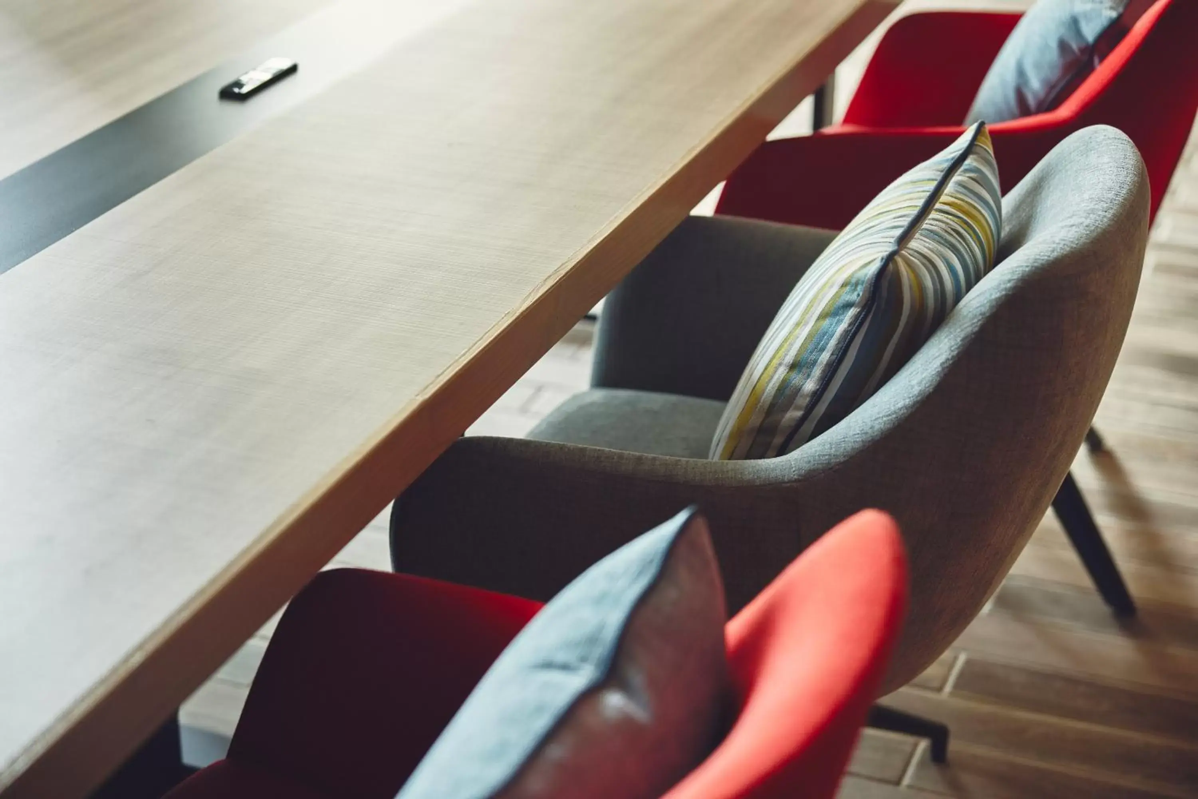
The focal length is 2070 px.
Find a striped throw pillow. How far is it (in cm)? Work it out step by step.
Position in the image: (869, 302)
Endpoints: (732, 458), (993, 151)
Size in pixels = sqrt((993 - 732)^2 + (458 - 151)^2) = 403 px
True size ≈ 39.6 cm
Depth = focal length * true size / size in pixels = 2070 * 39.6 / 403 = 203.4 cm
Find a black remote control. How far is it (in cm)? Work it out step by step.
Position in the image: (259, 78)
Endpoints: (221, 96), (294, 61)
Size in pixels = sqrt((294 - 221)^2 + (96 - 61)^2) = 81 px
True size ≈ 10.2 cm
Depth = focal length * true size / size in pixels = 2070 * 10.2 / 81 = 260.7 cm
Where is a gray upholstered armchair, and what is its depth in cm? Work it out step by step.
Position in the image: (883, 458)
Endpoints: (392, 547), (1129, 314)
Size in pixels = sqrt((1129 - 392)^2 + (547 - 314)^2) = 773 px
True size ≈ 74.6 cm
Depth = focal length * true size / size in pixels = 2070 * 74.6 / 773 = 199.8 cm
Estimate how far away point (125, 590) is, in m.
1.66
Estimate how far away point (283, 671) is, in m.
1.96
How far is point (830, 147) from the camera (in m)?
2.81
